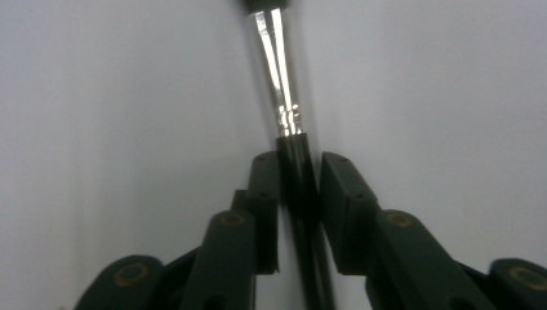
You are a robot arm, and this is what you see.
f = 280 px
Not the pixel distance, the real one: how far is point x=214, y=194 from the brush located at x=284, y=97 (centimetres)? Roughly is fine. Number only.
5
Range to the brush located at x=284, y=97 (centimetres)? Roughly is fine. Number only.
10
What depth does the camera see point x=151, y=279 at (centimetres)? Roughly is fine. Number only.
5
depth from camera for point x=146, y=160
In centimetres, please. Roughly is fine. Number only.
11
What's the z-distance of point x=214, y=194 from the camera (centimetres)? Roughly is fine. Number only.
11
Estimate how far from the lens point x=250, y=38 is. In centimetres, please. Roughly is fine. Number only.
11
